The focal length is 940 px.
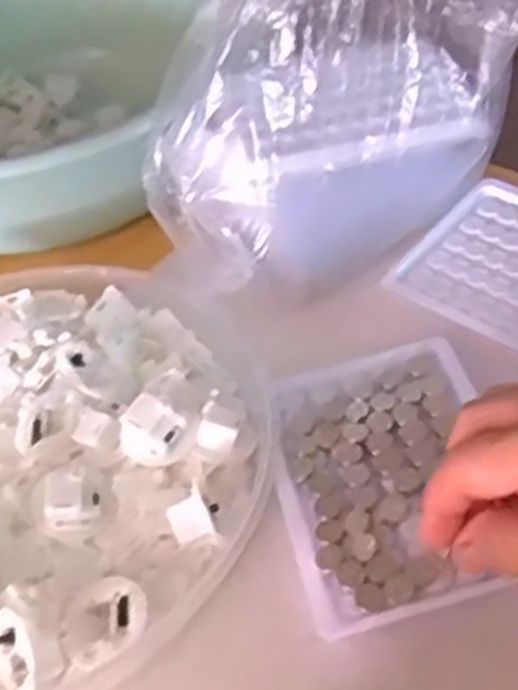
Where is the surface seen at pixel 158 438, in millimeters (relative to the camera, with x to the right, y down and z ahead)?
(-41, 38, 391)

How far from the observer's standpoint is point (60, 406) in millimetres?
406

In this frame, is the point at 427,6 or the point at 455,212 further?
the point at 455,212

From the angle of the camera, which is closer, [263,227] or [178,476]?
[178,476]

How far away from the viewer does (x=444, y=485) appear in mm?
332

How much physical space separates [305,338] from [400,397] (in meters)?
0.070

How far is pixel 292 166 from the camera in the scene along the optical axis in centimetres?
43.3

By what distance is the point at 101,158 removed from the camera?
1.611 feet

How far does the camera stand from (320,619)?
1.182ft

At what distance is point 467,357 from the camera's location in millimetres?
430

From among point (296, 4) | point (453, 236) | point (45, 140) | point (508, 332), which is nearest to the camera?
point (296, 4)

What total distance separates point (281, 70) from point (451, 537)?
0.676 ft

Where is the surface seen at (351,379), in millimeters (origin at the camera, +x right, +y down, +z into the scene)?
(43, 16, 443)

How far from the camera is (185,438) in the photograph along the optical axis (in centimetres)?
39.4

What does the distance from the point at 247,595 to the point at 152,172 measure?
0.218 m

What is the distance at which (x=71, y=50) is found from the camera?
695mm

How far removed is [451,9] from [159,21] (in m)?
0.345

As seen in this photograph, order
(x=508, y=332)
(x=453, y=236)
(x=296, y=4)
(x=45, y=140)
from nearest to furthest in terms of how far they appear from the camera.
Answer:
(x=296, y=4), (x=508, y=332), (x=453, y=236), (x=45, y=140)

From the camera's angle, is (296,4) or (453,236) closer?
(296,4)

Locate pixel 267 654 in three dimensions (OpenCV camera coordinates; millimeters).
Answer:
(4, 113, 358)

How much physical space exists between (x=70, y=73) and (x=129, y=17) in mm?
62

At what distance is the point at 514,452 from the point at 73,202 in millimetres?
307

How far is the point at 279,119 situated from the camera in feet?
1.351
